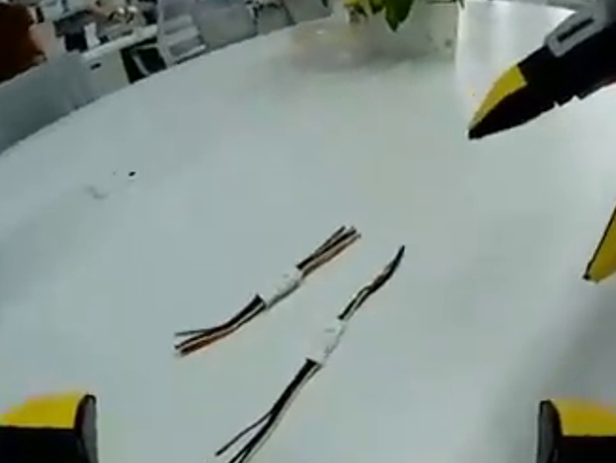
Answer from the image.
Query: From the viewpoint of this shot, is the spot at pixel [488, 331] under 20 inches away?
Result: yes
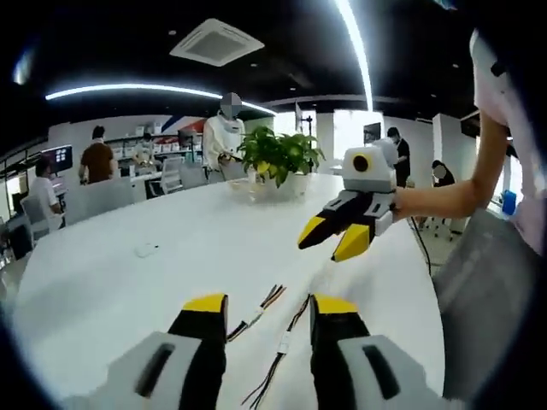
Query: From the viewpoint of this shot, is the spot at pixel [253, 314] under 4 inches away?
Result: no
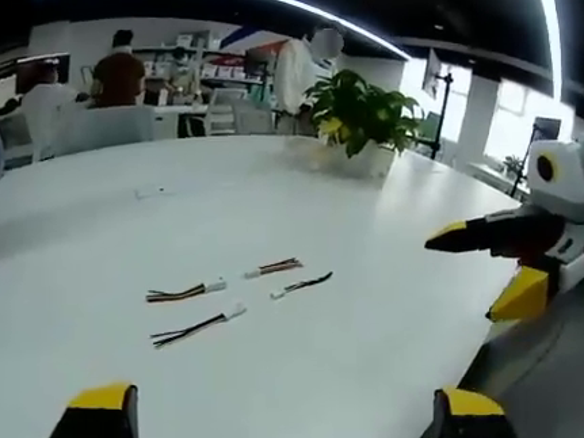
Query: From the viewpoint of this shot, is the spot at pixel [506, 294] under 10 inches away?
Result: yes
